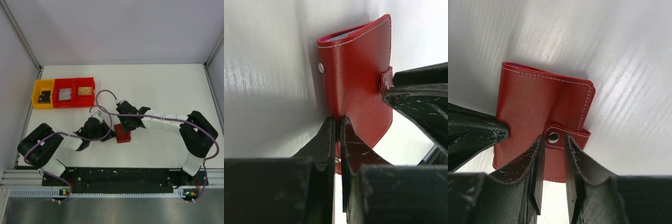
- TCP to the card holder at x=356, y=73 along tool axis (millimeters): 19
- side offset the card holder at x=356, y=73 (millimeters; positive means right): 11
